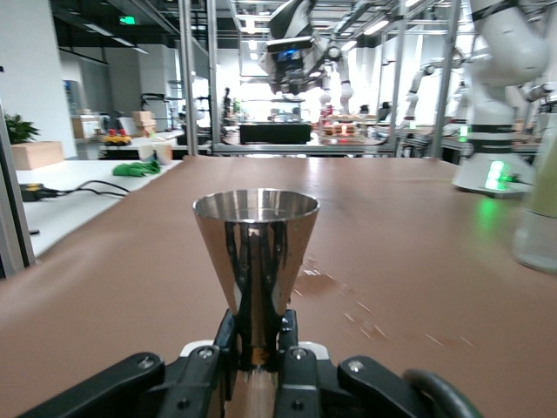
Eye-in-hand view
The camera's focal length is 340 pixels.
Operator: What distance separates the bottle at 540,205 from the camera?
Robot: 48.3 cm
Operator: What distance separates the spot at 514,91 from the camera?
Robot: 91.1 cm
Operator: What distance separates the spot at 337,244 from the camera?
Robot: 59.2 cm
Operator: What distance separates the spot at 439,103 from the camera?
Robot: 156.1 cm
